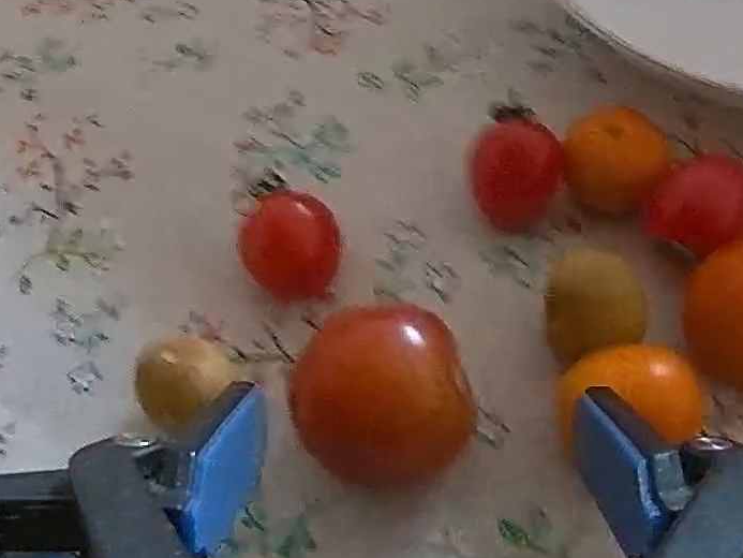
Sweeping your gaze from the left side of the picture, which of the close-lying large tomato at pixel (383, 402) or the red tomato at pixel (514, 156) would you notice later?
The red tomato.
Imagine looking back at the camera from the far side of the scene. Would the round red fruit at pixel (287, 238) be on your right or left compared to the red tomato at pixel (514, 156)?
Right.
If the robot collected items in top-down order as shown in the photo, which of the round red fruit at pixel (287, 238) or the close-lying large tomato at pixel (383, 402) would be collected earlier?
The round red fruit.
